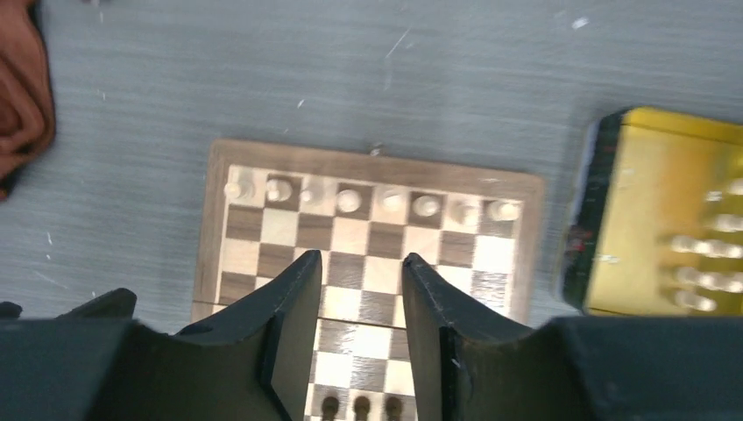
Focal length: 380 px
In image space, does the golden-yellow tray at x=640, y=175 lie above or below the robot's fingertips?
Above
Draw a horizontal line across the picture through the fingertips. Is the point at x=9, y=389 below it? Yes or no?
Yes
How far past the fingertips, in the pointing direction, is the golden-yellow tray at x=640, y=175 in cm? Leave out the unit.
16.0
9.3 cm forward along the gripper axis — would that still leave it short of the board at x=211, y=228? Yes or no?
Yes
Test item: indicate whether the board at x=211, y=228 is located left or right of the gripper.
left
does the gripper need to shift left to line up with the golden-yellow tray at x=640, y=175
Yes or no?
No
